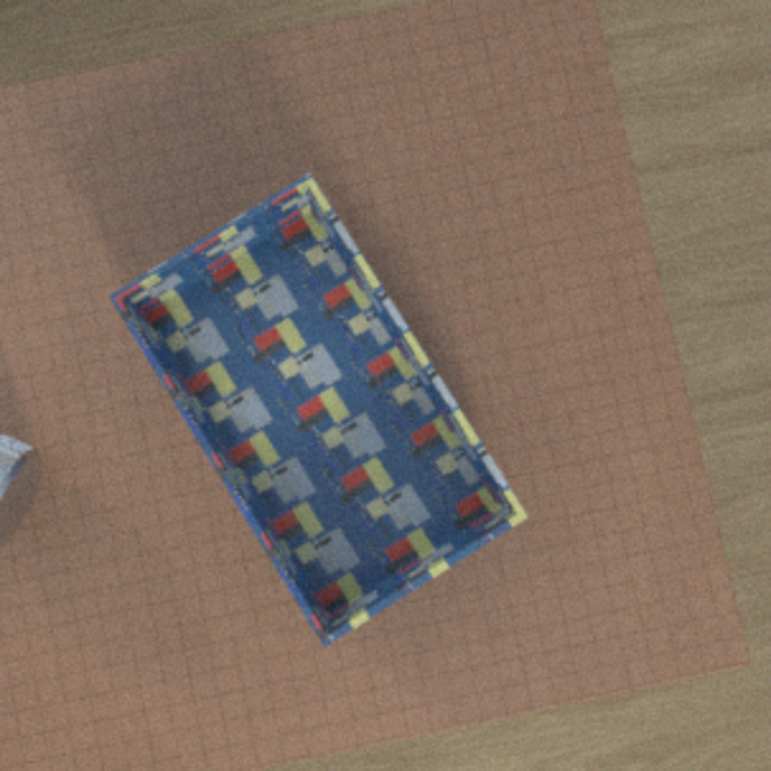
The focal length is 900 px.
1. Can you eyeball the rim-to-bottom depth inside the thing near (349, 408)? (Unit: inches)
approximately 3.2 inches
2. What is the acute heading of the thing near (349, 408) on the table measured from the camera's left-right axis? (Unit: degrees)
approximately 58 deg
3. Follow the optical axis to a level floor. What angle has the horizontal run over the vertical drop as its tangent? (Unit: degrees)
approximately 4 deg
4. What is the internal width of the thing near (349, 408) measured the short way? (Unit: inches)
approximately 6.1 inches
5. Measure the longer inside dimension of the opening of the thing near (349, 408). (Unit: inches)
approximately 10.8 inches
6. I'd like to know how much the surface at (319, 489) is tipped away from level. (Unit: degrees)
approximately 0 deg
